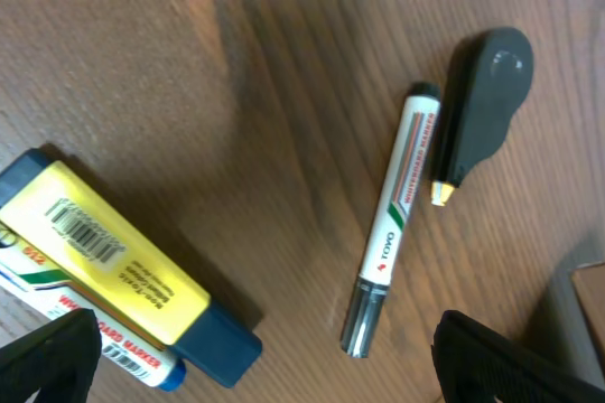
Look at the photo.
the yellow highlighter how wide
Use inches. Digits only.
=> 1.0
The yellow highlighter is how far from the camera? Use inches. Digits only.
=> 4.6
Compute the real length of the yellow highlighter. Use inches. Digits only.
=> 4.5
